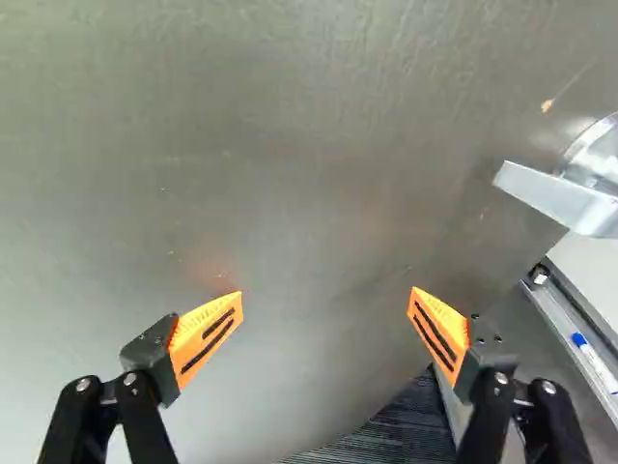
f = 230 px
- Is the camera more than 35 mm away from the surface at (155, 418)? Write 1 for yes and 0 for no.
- 1
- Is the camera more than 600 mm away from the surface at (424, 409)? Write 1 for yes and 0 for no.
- 1
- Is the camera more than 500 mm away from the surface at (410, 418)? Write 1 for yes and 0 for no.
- 1
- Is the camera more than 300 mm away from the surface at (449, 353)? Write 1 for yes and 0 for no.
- 0
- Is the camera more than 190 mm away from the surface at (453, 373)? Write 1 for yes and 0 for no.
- 0
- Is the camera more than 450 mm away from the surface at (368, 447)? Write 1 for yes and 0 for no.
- 1
